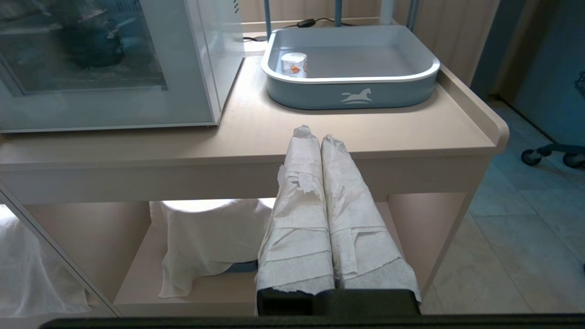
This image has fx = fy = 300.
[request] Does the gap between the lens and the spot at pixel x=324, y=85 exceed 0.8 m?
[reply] nope
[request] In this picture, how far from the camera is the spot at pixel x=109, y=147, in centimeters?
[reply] approximately 48.8 cm
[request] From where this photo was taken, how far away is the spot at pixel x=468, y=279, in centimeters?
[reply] approximately 120.1 cm
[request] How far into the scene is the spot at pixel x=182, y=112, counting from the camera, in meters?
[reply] approximately 0.487 m
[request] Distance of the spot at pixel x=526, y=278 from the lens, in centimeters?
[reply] approximately 120.4 cm
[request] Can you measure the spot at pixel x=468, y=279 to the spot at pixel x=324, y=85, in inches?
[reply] approximately 43.5 in
